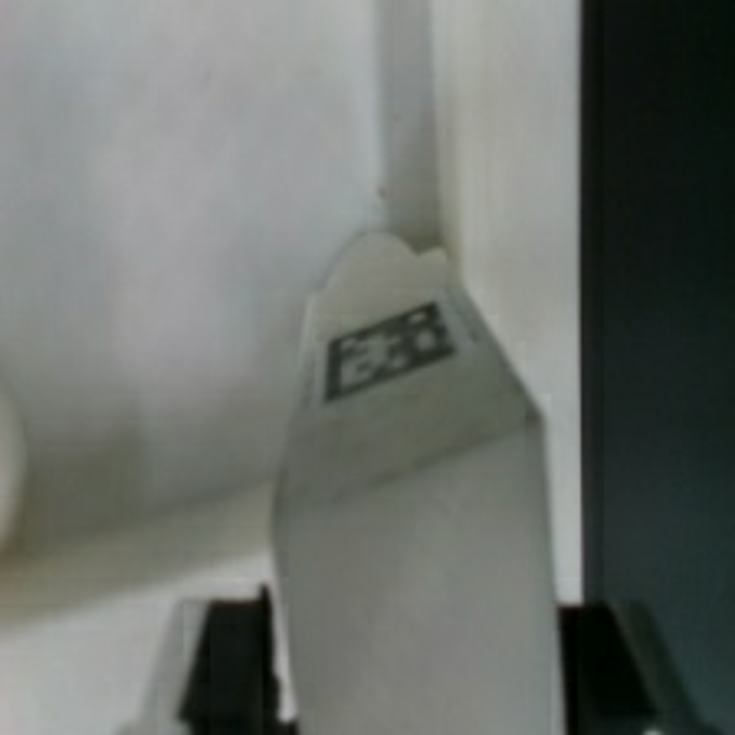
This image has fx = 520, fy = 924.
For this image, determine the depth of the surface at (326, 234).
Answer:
0.141 metres
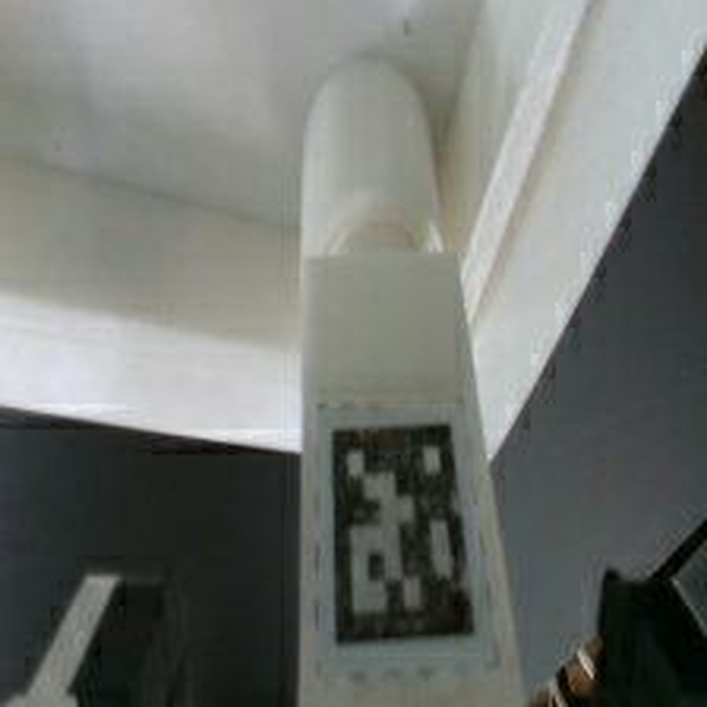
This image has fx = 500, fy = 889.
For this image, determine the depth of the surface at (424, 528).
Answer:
0.078 metres
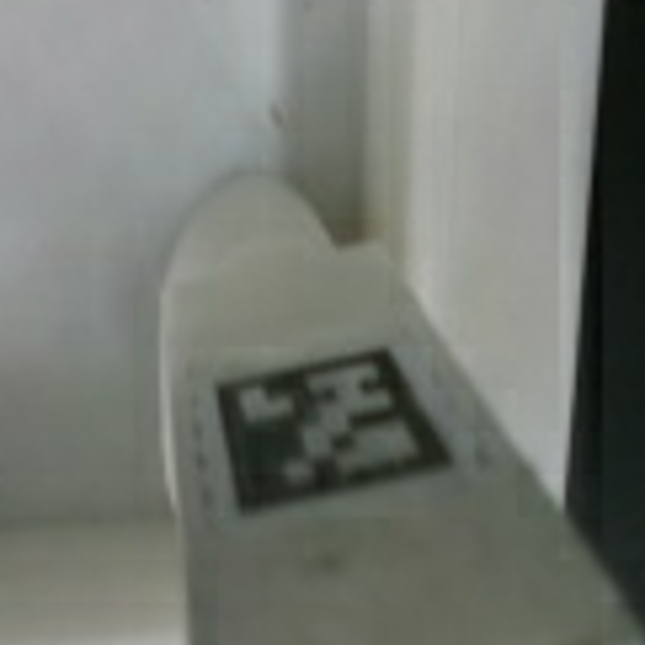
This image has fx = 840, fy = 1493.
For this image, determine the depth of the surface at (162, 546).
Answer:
0.143 metres
